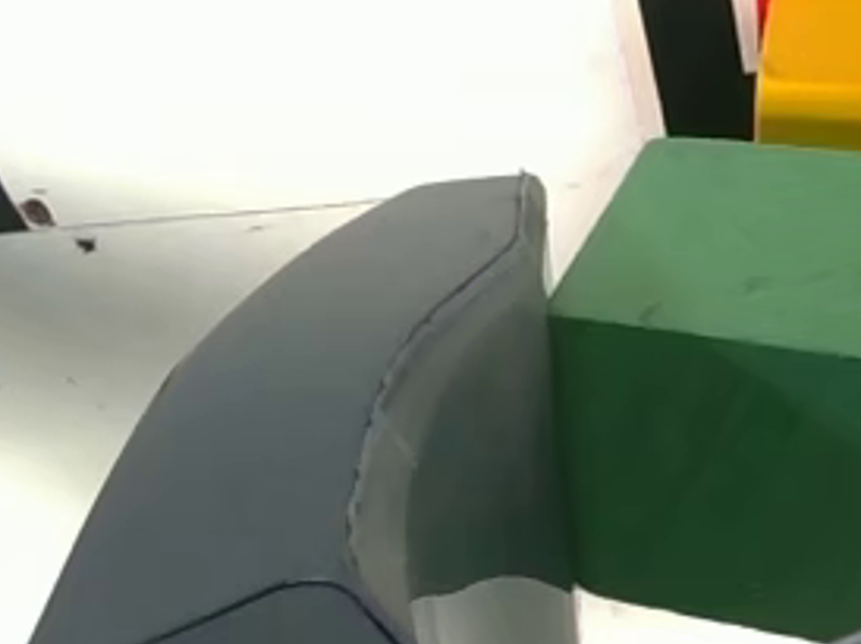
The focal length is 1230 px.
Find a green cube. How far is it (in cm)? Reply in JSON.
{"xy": [755, 318], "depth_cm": 10.9}
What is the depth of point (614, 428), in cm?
11.4
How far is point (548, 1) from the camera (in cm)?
24.4
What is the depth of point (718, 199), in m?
0.124
